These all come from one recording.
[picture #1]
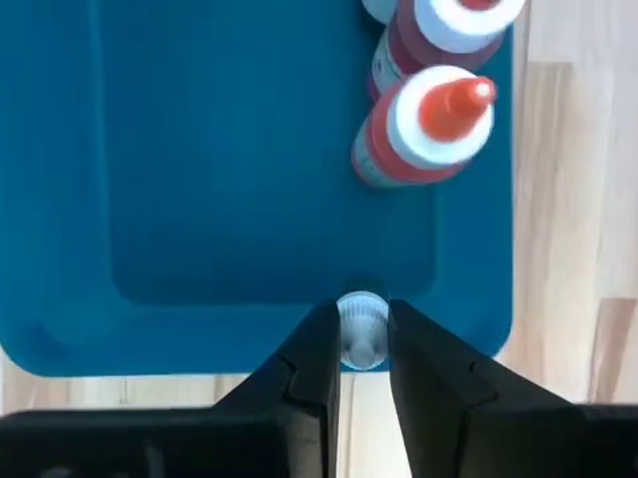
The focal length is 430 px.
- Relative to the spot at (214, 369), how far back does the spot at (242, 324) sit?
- I'd say 5.4cm.
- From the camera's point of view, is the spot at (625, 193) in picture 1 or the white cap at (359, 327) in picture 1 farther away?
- It would be the spot at (625, 193) in picture 1.
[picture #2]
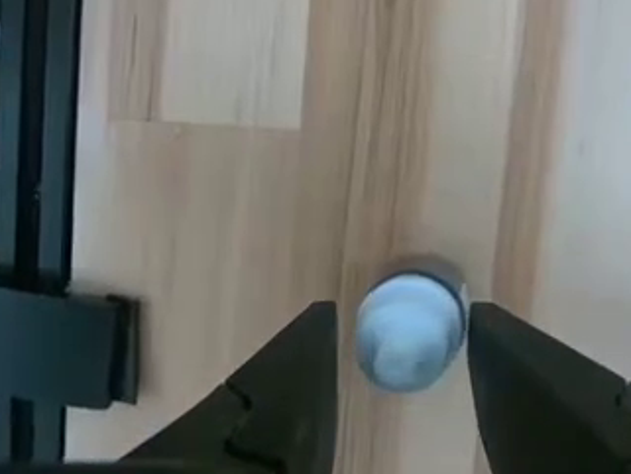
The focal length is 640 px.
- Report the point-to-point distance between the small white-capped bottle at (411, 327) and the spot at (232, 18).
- 8.1cm or so.
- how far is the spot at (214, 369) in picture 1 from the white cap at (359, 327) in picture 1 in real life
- ~7.4cm
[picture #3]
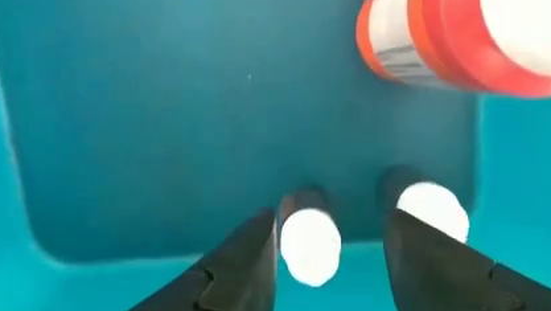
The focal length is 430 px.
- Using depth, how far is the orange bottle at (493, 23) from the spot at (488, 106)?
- I'd say 9.3cm.
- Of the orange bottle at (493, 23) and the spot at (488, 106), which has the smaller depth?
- The orange bottle at (493, 23) is closest.
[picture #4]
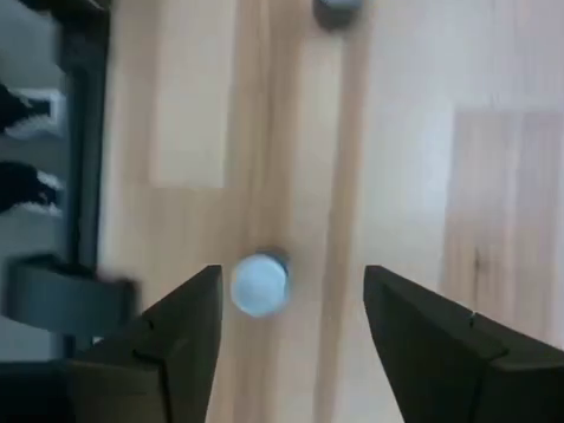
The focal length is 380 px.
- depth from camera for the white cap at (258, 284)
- Estimated at 11.7cm.
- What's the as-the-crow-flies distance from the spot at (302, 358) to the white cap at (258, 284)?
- Around 5.7cm.
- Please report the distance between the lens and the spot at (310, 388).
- I'd say 15.7cm.
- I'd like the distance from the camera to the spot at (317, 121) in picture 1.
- The depth is 21.4cm.
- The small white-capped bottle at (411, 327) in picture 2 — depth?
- Maybe 10.3cm.
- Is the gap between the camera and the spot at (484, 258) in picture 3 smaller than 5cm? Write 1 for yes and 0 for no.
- 0
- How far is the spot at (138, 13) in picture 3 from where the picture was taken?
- It's 14.6cm away.
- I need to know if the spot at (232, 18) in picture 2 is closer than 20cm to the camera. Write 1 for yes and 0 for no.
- 1
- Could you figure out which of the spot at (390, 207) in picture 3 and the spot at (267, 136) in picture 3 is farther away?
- the spot at (267, 136) in picture 3
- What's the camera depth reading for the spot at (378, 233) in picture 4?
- Roughly 15.3cm.
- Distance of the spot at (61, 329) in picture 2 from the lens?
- 14.7cm from the camera.
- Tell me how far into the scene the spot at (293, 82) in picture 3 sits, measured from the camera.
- Looks like 15.0cm.
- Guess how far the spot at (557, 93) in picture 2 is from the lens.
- 12.6cm from the camera.
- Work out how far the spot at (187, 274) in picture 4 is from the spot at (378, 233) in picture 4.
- 8.1cm or so.
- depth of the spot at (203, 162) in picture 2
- 14.5cm or so.
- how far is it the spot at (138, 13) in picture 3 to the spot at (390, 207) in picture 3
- Around 10.5cm, point to point.
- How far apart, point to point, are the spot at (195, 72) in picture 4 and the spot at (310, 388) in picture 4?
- My estimate is 13.9cm.
